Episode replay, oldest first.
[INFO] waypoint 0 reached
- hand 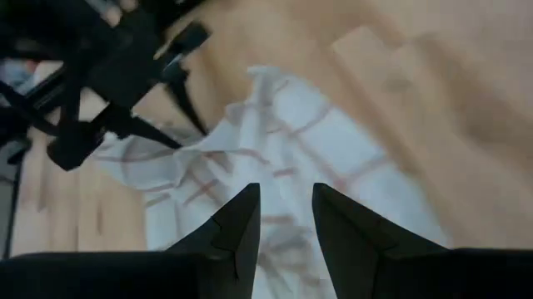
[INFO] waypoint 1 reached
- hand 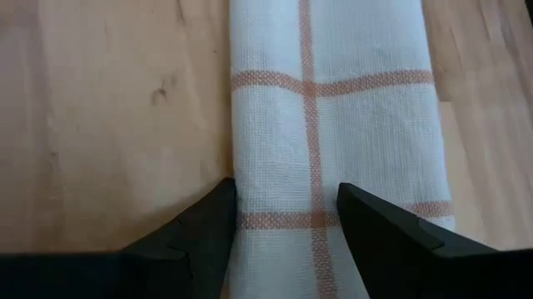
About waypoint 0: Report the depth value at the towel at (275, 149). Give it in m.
From where the picture was taken, the towel at (275, 149) is about 0.269 m away.
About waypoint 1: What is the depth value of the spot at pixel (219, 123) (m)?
From the look of it, the spot at pixel (219, 123) is 0.107 m from the camera.
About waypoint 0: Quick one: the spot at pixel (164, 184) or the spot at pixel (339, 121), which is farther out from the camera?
As for the spot at pixel (339, 121) and the spot at pixel (164, 184), the farther away is the spot at pixel (164, 184).
